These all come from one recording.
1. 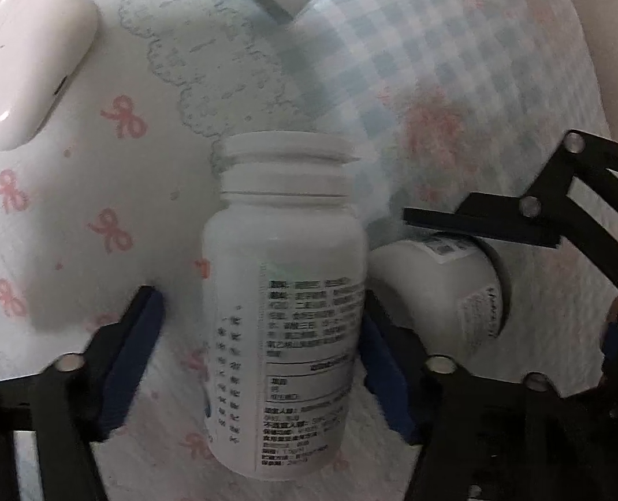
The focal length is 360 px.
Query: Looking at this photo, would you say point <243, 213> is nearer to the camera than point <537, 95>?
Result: Yes.
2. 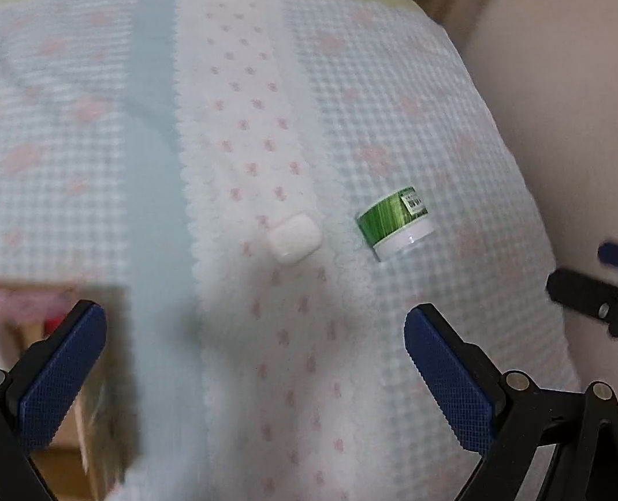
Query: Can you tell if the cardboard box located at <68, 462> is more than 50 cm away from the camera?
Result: No.
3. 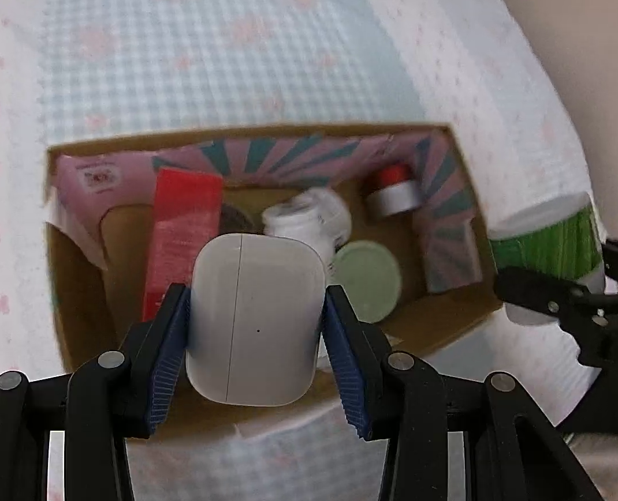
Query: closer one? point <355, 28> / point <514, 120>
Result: Point <355, 28>.
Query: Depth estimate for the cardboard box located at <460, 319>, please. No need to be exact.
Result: 27 cm.
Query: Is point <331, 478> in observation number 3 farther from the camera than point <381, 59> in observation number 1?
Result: Yes.
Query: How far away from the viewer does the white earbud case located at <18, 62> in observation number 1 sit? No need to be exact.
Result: 8 cm.
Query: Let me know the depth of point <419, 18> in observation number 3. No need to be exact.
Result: 45 cm.
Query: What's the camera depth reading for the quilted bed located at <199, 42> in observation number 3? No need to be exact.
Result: 31 cm.
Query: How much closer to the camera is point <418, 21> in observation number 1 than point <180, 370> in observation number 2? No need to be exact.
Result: 17 cm.
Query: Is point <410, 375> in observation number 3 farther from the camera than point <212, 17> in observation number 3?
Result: No.
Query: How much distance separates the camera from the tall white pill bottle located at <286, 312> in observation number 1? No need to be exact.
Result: 9 cm.
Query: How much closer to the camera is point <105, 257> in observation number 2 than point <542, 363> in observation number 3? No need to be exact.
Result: 11 cm.
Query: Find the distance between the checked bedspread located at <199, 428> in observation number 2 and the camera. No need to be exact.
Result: 29 cm.
